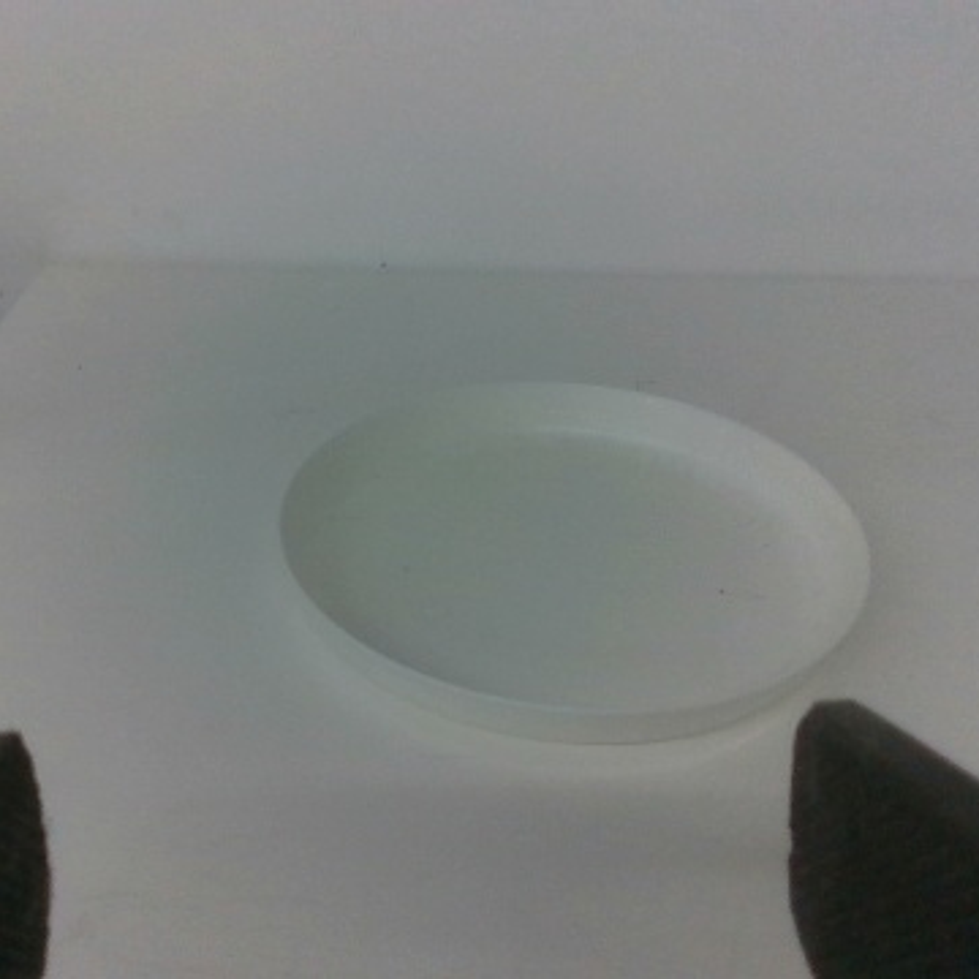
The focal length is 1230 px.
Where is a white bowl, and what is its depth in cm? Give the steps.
Position in the image: (580, 558)
Opposite edges: (289, 562), (868, 562)
Size in the image = 868 − 289 = 579 px
Real size ≈ 18.0 cm
Depth = focal length × real size / size in the image = 1230 × 18.0 / 579 = 38.2 cm
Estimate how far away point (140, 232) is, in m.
0.625
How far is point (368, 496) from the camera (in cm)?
43.5
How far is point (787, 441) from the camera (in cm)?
47.8
